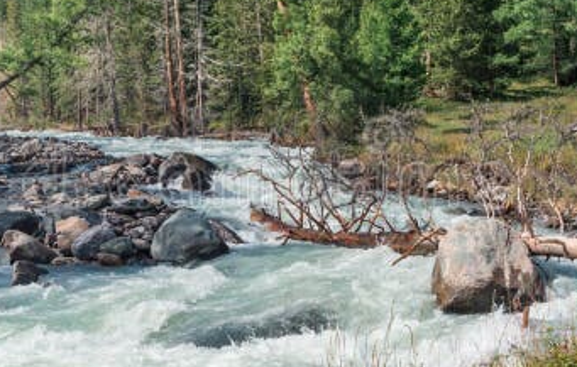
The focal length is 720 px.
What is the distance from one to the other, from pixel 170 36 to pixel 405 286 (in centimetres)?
3425

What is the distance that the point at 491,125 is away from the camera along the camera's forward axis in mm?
31796

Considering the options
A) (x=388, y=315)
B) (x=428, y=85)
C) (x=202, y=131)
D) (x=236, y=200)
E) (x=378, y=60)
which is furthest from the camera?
(x=428, y=85)

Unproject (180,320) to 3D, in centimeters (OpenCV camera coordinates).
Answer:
(-174, 218, 1158)

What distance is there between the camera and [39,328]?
36.1 ft

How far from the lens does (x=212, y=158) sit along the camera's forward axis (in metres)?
30.9

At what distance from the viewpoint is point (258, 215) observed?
61.6 feet

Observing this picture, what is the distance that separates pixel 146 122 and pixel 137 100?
7375 millimetres

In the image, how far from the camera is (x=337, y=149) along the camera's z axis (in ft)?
81.7

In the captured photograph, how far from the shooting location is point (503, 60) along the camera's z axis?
45.9 m

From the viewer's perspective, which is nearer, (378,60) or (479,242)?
(479,242)

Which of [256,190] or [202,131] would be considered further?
[202,131]

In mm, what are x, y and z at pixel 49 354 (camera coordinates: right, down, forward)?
(-3360, 2392, 10173)

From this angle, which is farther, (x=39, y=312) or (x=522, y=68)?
(x=522, y=68)

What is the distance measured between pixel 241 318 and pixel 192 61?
129 ft

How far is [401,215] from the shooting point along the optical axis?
66.2 ft

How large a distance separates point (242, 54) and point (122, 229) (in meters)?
31.2

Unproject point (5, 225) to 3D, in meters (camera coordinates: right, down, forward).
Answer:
(-6.75, 0.99, 17.16)

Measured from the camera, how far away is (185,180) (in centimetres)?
2492

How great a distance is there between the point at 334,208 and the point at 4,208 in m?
9.92

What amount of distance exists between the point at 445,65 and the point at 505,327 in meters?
39.8

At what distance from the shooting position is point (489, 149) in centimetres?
1831

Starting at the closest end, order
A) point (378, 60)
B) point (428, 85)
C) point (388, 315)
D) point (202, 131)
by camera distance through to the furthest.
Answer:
point (388, 315) < point (378, 60) < point (202, 131) < point (428, 85)
